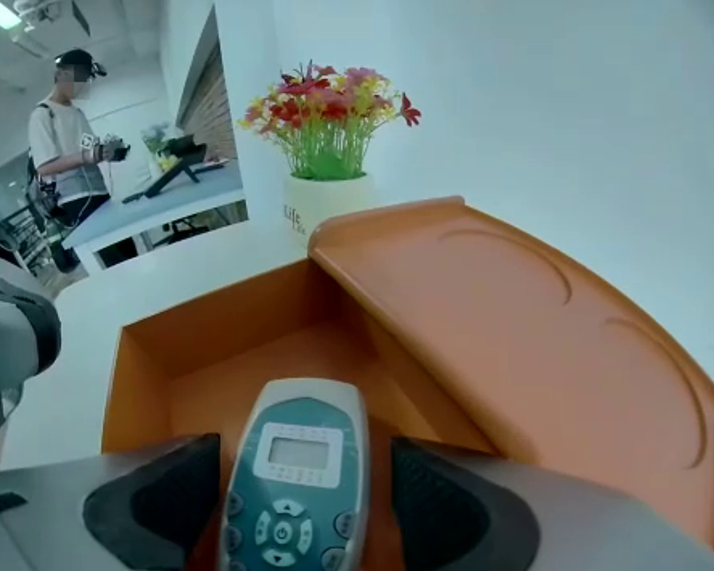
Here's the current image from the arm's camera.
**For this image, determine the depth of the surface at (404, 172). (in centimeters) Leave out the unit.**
44.9

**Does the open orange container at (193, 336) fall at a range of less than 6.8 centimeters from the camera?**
No.

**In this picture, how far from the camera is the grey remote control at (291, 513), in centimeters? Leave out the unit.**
5.4

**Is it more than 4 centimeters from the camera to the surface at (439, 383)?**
Yes.

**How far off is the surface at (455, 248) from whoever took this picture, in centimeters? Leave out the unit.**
14.6

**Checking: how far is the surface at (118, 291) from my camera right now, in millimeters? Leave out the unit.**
206

